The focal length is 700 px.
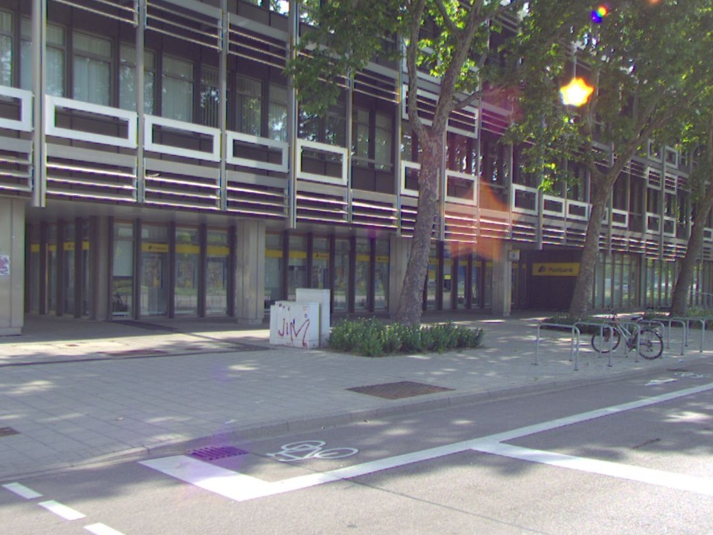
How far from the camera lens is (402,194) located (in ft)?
84.2

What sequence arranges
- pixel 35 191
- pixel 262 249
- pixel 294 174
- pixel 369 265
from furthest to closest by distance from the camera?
1. pixel 369 265
2. pixel 262 249
3. pixel 294 174
4. pixel 35 191

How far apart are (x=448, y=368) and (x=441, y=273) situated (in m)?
20.6

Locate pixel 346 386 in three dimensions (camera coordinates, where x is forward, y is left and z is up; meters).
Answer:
(10.25, 0.17, -1.68)

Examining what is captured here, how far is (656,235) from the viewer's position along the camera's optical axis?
137ft

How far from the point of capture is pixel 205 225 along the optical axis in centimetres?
2286

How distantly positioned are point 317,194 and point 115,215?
6179mm

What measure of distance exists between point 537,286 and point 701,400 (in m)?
29.0

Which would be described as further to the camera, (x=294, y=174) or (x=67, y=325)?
(x=294, y=174)

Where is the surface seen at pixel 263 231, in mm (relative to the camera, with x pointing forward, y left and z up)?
(21221, 2857, 1070)

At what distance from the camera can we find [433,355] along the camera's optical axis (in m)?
15.0

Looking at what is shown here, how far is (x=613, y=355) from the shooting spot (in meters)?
16.8

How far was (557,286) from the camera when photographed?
38.6 metres

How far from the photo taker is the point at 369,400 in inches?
360

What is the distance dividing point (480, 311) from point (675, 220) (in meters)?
21.8

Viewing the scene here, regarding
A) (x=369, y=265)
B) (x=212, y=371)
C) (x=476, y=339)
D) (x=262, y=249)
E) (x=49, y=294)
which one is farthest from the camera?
(x=369, y=265)

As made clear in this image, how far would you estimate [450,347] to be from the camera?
1694 centimetres

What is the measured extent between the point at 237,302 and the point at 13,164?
312 inches

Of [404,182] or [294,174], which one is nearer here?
[294,174]

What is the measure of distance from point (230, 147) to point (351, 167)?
191 inches

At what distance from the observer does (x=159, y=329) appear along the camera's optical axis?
17914 mm

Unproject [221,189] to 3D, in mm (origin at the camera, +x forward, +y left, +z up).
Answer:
(18245, 3564, 1979)

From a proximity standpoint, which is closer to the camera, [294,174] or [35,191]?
[35,191]
